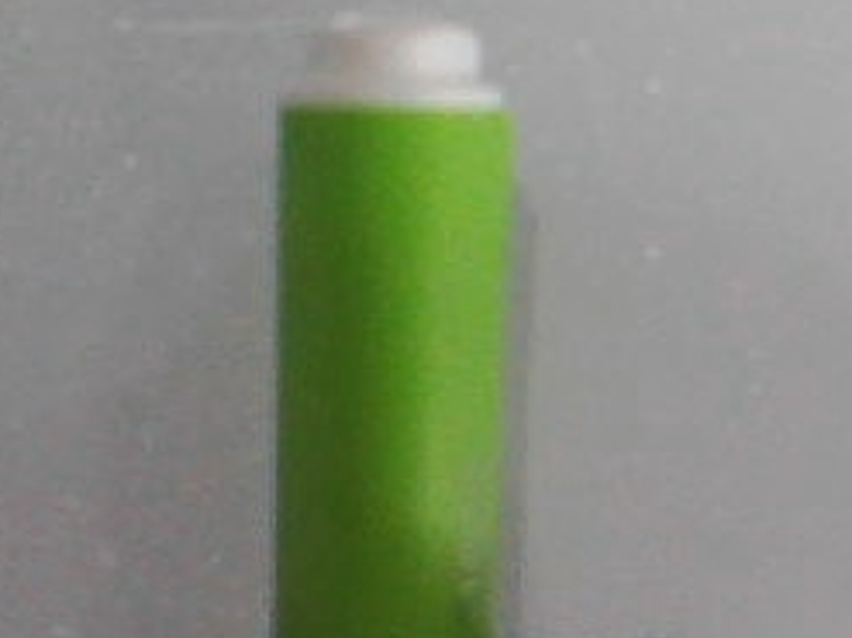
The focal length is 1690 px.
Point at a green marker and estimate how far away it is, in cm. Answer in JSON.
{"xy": [398, 474], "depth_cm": 10.0}
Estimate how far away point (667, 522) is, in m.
0.125
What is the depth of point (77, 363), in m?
0.124
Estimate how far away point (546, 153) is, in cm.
12.2
